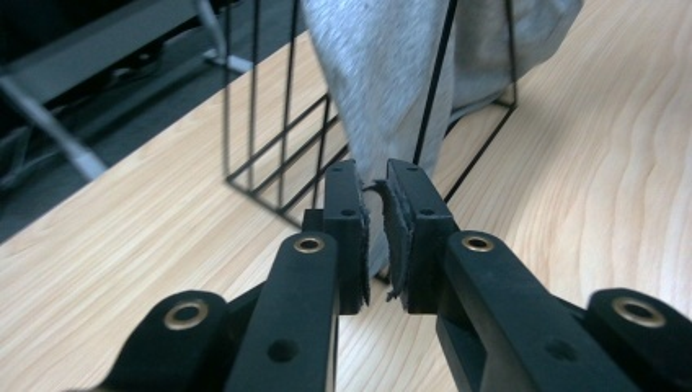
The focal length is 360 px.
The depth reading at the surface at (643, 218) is 222 mm.
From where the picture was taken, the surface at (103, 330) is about 222 mm away.
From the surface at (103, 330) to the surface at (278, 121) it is 211 mm.
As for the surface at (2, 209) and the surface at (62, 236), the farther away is the surface at (2, 209).
